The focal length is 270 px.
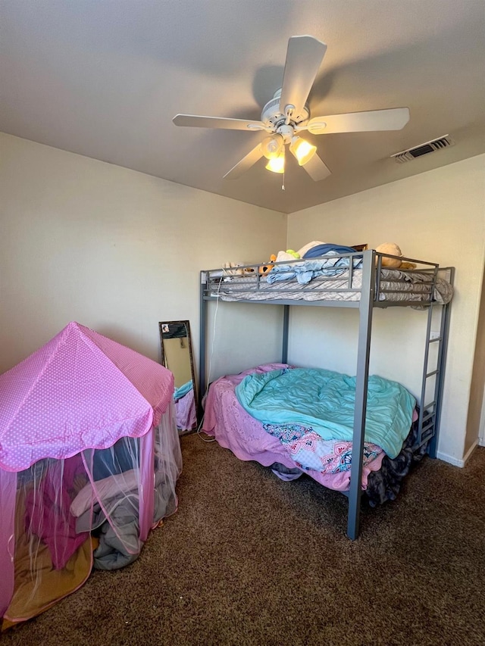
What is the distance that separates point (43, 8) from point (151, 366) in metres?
1.80

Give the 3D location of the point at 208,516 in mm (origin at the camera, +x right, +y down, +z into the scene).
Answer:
(-230, 1287, 1766)

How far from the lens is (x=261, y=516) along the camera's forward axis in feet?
5.82

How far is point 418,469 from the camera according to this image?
227 centimetres

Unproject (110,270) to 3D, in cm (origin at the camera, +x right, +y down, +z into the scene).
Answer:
(-120, -48, 241)

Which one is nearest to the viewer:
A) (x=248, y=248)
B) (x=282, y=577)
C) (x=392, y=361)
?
(x=282, y=577)

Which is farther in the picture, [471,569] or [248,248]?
[248,248]

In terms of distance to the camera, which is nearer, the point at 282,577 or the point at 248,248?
the point at 282,577

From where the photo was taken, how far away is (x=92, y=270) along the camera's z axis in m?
2.32

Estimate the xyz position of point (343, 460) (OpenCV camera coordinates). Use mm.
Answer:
(636, 862, 1666)

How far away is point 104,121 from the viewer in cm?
176

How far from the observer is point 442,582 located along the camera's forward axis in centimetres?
137

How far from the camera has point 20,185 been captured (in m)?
1.98

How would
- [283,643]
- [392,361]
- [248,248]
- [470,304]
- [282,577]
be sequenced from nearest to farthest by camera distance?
1. [283,643]
2. [282,577]
3. [470,304]
4. [392,361]
5. [248,248]

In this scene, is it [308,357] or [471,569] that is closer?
[471,569]

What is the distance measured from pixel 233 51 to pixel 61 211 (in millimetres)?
1731

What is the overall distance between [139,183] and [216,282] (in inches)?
46.1

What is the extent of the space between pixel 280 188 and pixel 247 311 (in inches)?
56.7

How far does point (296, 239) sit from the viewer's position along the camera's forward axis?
142 inches

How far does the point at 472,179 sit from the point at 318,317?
1844 mm

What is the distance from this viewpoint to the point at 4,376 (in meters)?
1.58

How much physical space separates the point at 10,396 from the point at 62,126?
5.87ft

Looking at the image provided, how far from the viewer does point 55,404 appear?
129 centimetres
